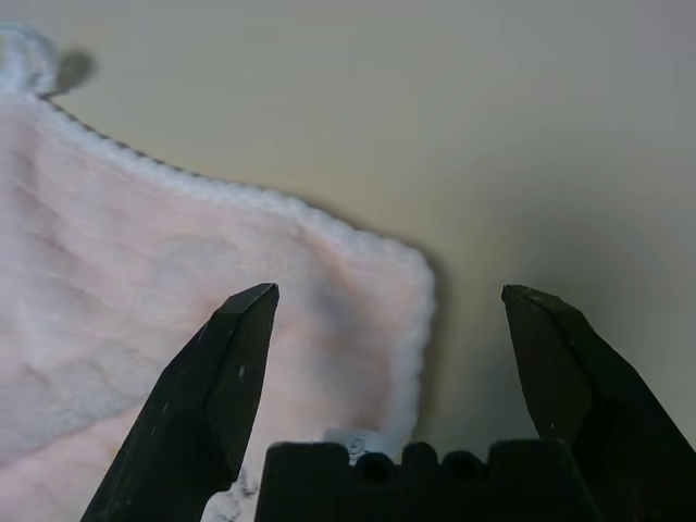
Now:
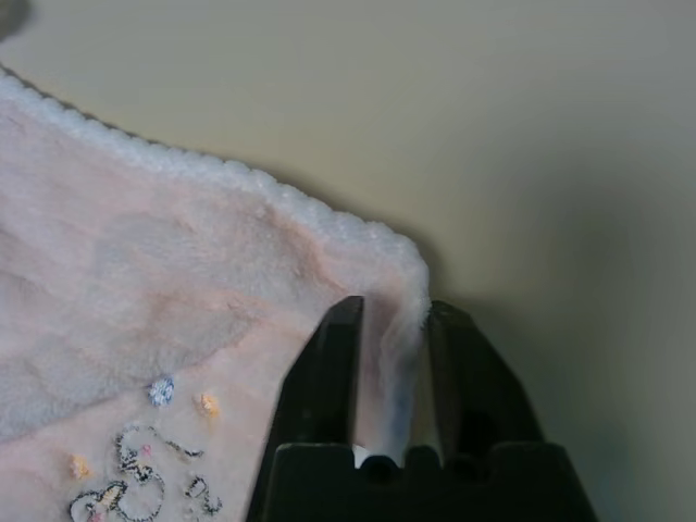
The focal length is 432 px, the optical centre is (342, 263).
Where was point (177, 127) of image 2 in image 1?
[219, 162]
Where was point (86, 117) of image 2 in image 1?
[139, 155]
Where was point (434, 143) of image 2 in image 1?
[440, 173]
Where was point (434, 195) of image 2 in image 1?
[442, 217]
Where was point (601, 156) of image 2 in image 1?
[582, 182]
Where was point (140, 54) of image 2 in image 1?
[186, 102]
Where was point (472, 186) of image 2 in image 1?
[474, 209]
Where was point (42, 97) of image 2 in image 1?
[102, 138]
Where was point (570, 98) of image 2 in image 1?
[553, 134]
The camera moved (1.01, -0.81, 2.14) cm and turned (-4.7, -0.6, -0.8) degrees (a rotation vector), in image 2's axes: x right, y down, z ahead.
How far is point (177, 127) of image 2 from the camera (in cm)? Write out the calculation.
In image 1: (219, 162)
Lens distortion: small
Without the rotation = (219, 162) rotated by (4.7, 0.6, 0.8) degrees = (223, 122)
Parallax in x = 223 - 177 = 46 px
Pixels from centre = 223 - 342 = -119 px
Depth = (focal length * move right - pixels from centre * move ahead) / parallax = (432 * 1.01 - (-119) * 2.14) / 46 = (436.32 - (-254.66)) / 46 = 690.98 / 46 = 15.0 cm
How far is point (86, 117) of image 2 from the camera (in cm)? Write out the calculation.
In image 1: (139, 155)
Lens distortion: small
Without the rotation = (139, 155) rotated by (4.7, 0.6, 0.8) degrees = (141, 114)
Parallax in x = 141 - 86 = 55 px
Pixels from centre = 141 - 342 = -201 px
Depth = (focal length * move right - pixels from centre * move ahead) / parallax = (432 * 1.01 - (-201) * 2.14) / 55 = (436.32 - (-430.14)) / 55 = 866.46 / 55 = 15.8 cm
